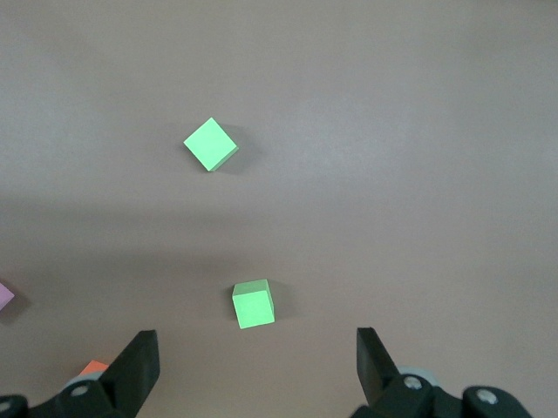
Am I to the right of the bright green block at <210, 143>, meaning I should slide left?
Yes

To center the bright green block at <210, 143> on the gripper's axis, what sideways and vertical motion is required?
Left by 9.6 centimeters, up by 12.2 centimeters

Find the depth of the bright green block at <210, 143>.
52.7 centimeters

